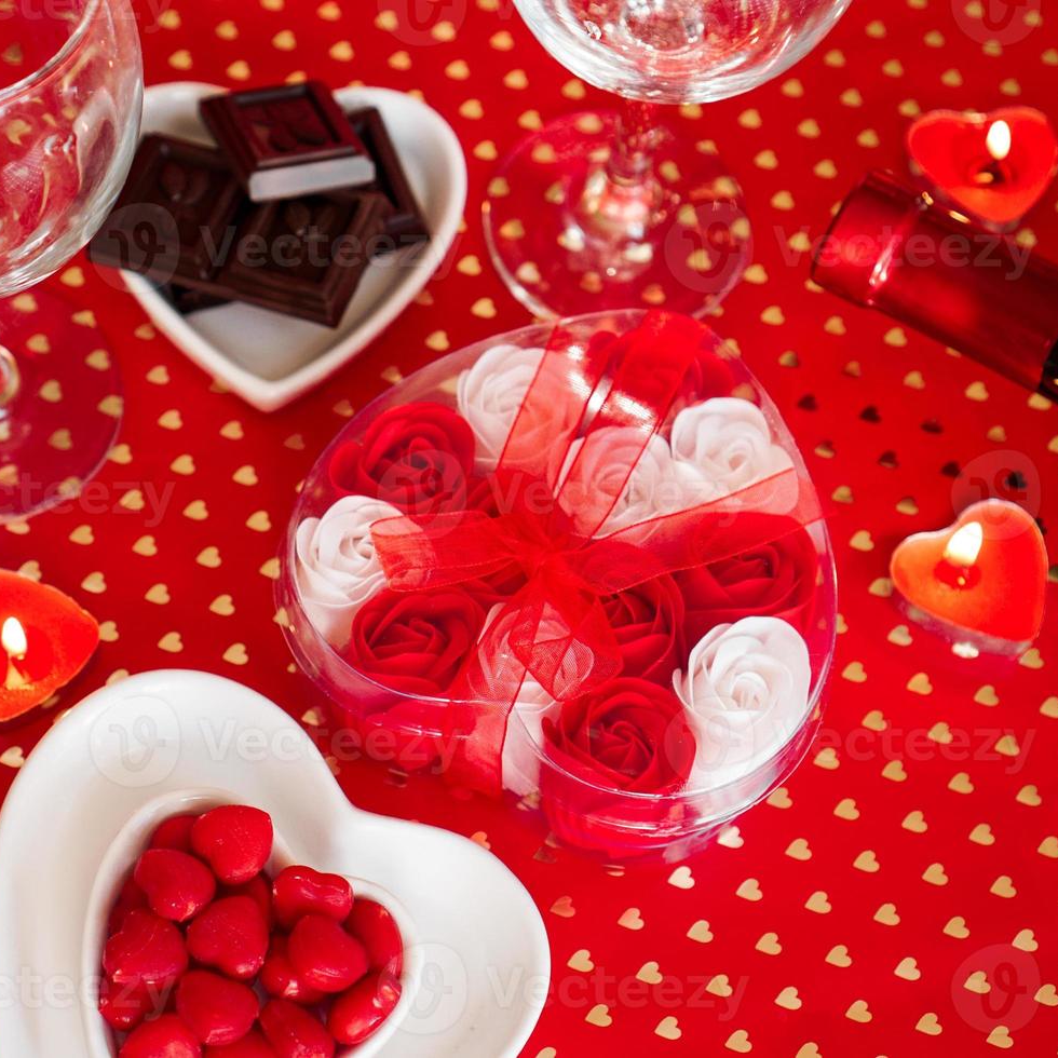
Question: The dark chocolate piece located at <287, 141> width?
Answer: Approx. 34 mm

Question: width of the white heart-shaped dish located at <381, 292>?
Answer: Approx. 96 mm

Question: 30 mm wide hole, the heart-shaped red candle located at <977, 575> pass or not
Answer: No

